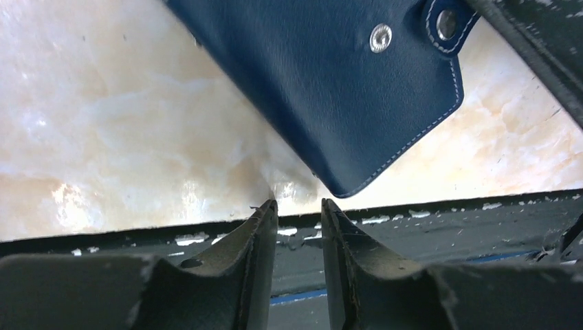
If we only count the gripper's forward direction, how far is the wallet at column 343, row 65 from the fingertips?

about 1.0 centimeters

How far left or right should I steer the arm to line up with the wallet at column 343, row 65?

right by 1.6 centimeters

